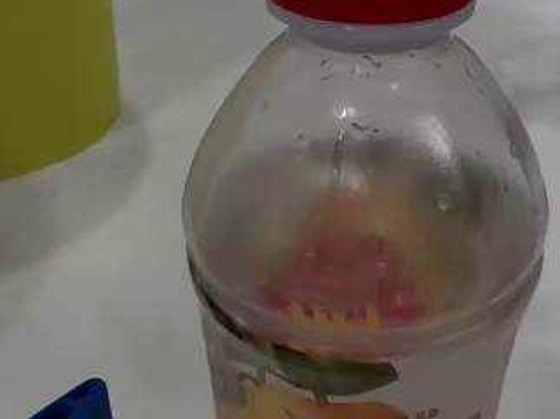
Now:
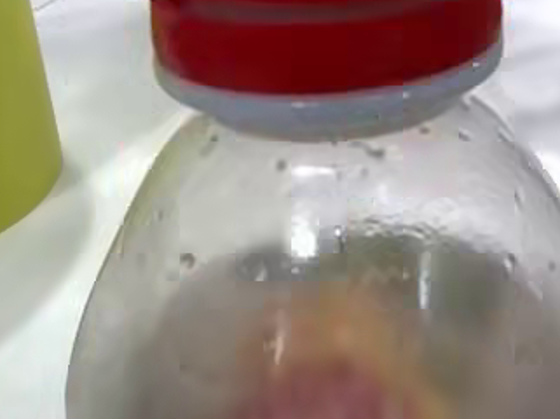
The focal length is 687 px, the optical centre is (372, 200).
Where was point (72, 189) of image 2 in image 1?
[131, 126]
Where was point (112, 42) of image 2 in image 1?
[159, 10]
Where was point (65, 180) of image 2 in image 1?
[124, 119]
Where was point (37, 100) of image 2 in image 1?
[110, 45]
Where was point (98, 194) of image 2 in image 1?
[155, 131]
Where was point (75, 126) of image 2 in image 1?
[131, 76]
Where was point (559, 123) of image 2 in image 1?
[553, 98]
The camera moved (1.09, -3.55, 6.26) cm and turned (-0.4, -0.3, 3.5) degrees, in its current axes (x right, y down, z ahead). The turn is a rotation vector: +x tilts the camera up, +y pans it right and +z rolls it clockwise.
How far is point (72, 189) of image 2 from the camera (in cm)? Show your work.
Same point in image 1: (131, 126)
Lens distortion: small
With the camera's turn undone = (131, 126) rotated by (0.4, 0.3, -3.5) degrees = (131, 136)
Shift in x = 131 - 72 = 59 px
Pixels from centre = 131 - 372 = -241 px
Depth = (focal length * move right - pixels from centre * move ahead) / shift = (687 * 1.09 - (-241) * 6.26) / 59 = (748.83 - (-1508.66)) / 59 = 2257.49 / 59 = 38.3 cm
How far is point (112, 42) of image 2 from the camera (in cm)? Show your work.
Same point in image 1: (159, 10)
Lens distortion: small
With the camera's turn undone = (159, 10) rotated by (0.4, 0.3, -3.5) degrees = (151, 18)
Shift in x = 151 - 112 = 39 px
Pixels from centre = 151 - 372 = -221 px
Depth = (focal length * move right - pixels from centre * move ahead) / shift = (687 * 1.09 - (-221) * 6.26) / 39 = (748.83 - (-1383.46)) / 39 = 2132.29 / 39 = 54.7 cm
